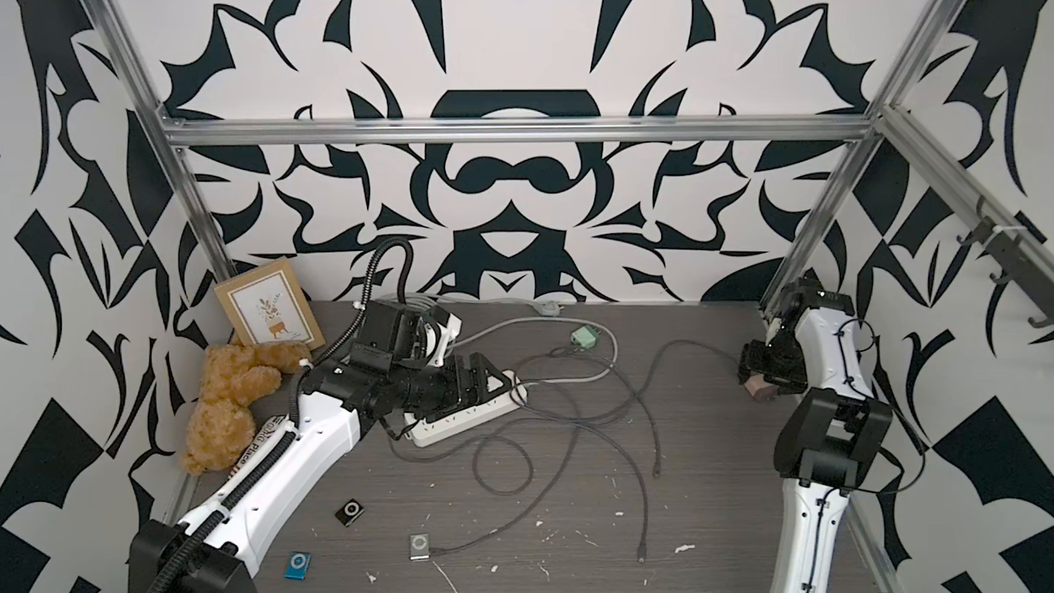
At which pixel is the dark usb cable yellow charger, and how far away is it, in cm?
(582, 423), 103.0 cm
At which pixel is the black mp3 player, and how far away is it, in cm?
(351, 510), 91.8 cm
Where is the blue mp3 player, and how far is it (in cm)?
(298, 563), 86.7 cm
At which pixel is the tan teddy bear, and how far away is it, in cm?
(235, 377), 98.8 cm
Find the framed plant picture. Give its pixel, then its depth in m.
(266, 304), 1.070 m
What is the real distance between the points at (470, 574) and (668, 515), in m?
0.345
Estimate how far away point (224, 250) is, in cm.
113.6
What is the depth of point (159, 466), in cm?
94.0
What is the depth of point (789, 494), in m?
0.713
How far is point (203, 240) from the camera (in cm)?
109.4
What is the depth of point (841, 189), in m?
1.014
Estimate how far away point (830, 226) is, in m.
1.073
